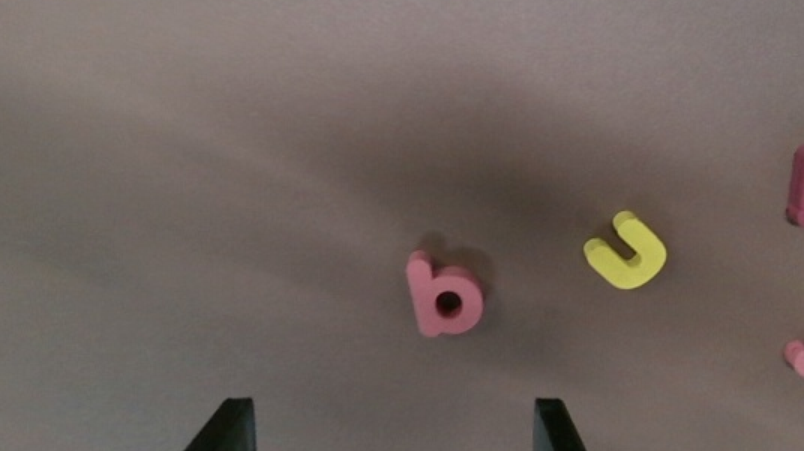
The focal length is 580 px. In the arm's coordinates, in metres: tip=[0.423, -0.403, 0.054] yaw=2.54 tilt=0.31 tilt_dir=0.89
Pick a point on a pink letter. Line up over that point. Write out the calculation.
Pink letter: pixel (443, 294)
Going straight down, the gripper lands at: (406, 306)
Error right in the picture ≈ 0.014 m
Error up in the picture ≈ 0.005 m
Picture right, in the arm's axes = (cos(yaw), sin(yaw)) = (cos(2.54), sin(2.54)) = (-0.824, 0.566)
Picture up, in the arm's axes = (-sin(yaw), cos(yaw)) = (-0.566, -0.824)
Move = error right × picture right + error up × picture up = 0.014 × (-0.824, 0.566) + 0.005 × (-0.566, -0.824) = (-0.014, 0.004) m
Target = tip + move = (0.423, -0.403) + (-0.014, 0.004) = (0.409, -0.399) m
Length of the move = √((-0.014)² + 0.004²) = 0.015 m
Lined up before moving (within 0.02 m)? 0.015 < 0.02, so yes
